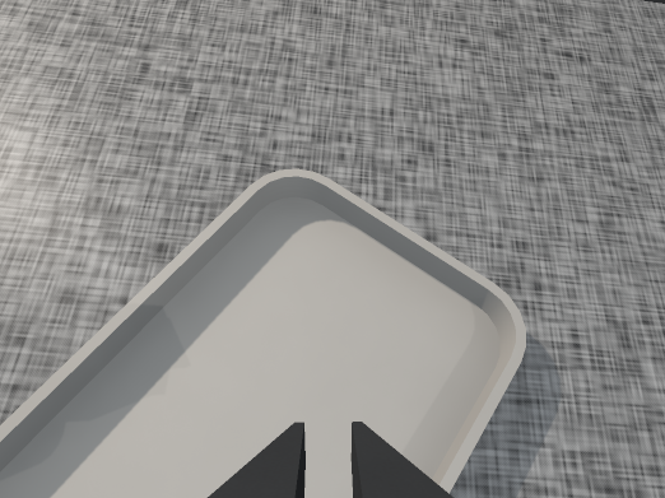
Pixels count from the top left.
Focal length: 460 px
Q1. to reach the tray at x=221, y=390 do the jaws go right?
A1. no

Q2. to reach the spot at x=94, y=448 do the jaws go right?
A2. no

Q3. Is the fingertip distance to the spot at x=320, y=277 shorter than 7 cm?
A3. no

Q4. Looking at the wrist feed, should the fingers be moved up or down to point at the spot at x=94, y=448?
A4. down

